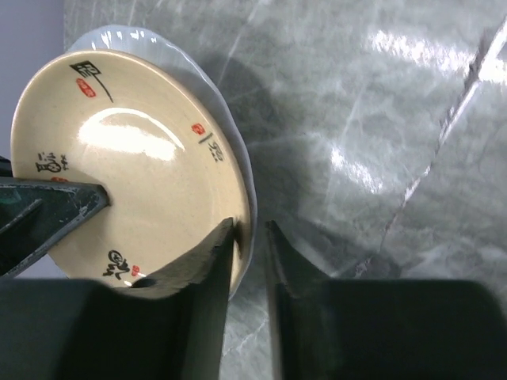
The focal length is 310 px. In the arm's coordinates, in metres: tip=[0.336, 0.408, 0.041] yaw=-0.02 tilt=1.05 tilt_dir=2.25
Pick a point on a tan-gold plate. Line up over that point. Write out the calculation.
Tan-gold plate: at (135, 158)
Where the gripper would land: (284, 218)
Offset right in the image ≈ -0.066 m
Offset up in the image ≈ 0.031 m
Image right, in the arm's axes = (cos(yaw), sin(yaw)) = (cos(-0.02), sin(-0.02)) = (1.000, -0.020)
Image up, in the arm's axes = (-sin(yaw), cos(yaw)) = (0.020, 1.000)
Move = offset right · image right + offset up · image up = -0.066 · (1.000, -0.020) + 0.031 · (0.020, 1.000) = (-0.065, 0.032) m
Target = tip + move = (0.336, 0.408) + (-0.065, 0.032) = (0.271, 0.440) m
Length of the move = √((-0.065)² + 0.032²) = 0.072 m
Lined up already (within 0.02 m)? 0.072 ≥ 0.02, so no
